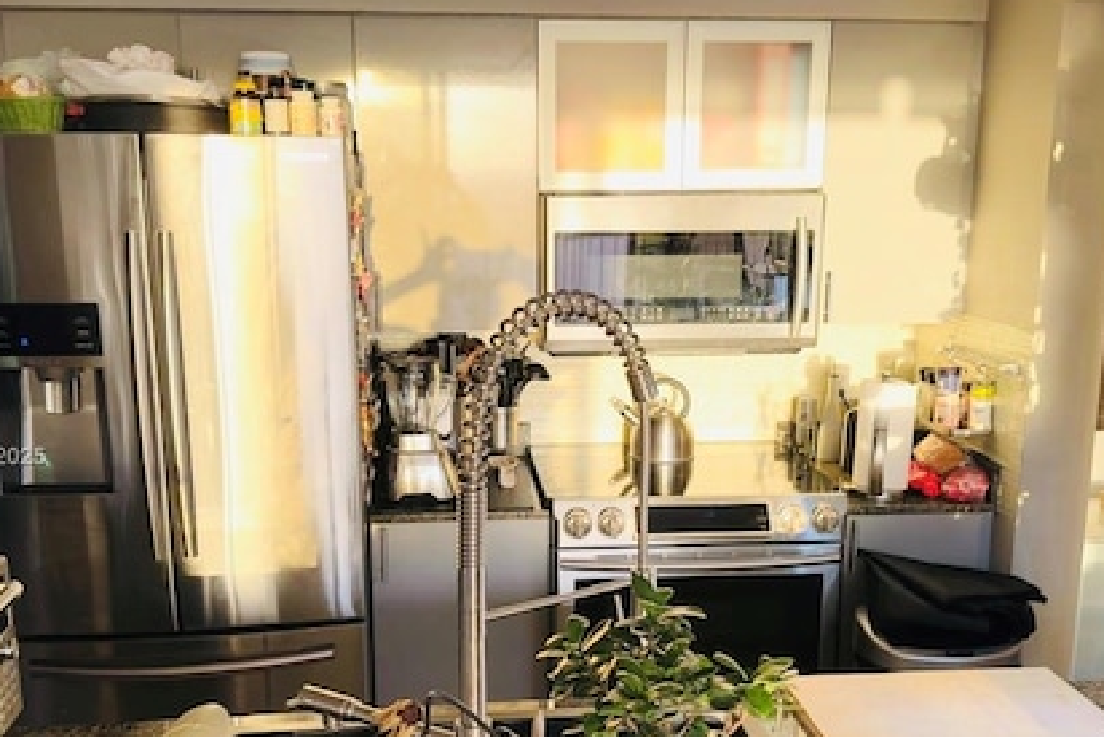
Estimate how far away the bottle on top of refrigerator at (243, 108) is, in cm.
272.9
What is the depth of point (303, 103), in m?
2.754
